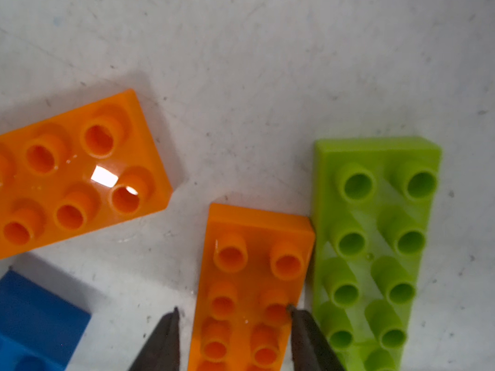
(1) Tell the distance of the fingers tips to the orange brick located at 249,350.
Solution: 0.011 m.
